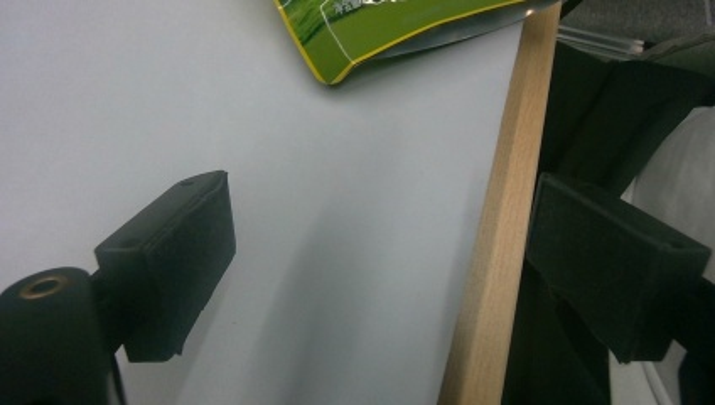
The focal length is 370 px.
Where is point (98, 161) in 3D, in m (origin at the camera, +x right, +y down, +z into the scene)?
(-0.100, -0.016, 0.140)

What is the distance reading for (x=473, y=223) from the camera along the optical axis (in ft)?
0.426

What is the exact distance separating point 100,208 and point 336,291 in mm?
91

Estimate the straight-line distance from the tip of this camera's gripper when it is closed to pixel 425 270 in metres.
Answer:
0.035

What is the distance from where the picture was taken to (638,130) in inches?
10.02

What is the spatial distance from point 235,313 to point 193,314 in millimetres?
39

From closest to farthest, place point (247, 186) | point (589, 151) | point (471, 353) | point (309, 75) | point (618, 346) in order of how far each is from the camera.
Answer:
point (618, 346) → point (471, 353) → point (247, 186) → point (309, 75) → point (589, 151)

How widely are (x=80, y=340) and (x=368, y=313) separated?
7.8 centimetres

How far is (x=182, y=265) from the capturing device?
7.3 cm

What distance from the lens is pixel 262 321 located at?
0.113m

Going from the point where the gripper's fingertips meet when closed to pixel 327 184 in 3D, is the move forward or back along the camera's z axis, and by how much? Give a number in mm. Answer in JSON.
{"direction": "forward", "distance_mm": 29}

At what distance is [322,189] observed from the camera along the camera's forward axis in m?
0.135

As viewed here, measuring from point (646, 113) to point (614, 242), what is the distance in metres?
0.257

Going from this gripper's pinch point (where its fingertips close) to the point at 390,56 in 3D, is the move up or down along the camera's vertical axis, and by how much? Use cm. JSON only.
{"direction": "up", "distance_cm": 5.7}

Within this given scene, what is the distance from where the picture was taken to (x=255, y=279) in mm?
120

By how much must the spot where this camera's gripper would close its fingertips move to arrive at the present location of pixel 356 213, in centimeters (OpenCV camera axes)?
(-0.5, 0.8, 2.3)

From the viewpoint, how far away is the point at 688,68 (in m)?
0.299

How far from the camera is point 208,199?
3.27 inches

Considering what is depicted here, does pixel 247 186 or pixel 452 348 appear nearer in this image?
pixel 452 348

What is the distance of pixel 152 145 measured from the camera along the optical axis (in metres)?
0.144

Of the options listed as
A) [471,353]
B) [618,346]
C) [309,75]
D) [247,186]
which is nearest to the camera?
[618,346]

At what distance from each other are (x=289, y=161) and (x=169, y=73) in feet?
0.243

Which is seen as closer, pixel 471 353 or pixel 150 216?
pixel 150 216

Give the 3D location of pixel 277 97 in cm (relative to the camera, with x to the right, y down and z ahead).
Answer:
(-3.4, -4.5, 15.6)

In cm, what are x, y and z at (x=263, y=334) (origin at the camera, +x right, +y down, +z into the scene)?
(-2.9, 4.0, 11.2)

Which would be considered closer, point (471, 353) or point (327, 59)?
point (471, 353)

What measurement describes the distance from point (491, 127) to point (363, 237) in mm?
72
